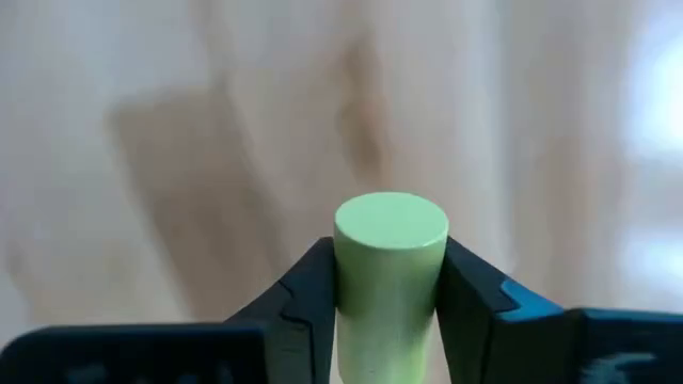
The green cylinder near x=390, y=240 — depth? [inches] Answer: About 3.1 in from the camera.
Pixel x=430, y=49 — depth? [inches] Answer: About 4.6 in from the camera.
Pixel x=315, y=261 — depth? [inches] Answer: About 3.4 in from the camera.
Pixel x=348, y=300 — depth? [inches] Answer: About 3.4 in from the camera.
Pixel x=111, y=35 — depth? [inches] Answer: About 4.1 in from the camera.
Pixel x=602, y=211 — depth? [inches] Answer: About 5.7 in from the camera.
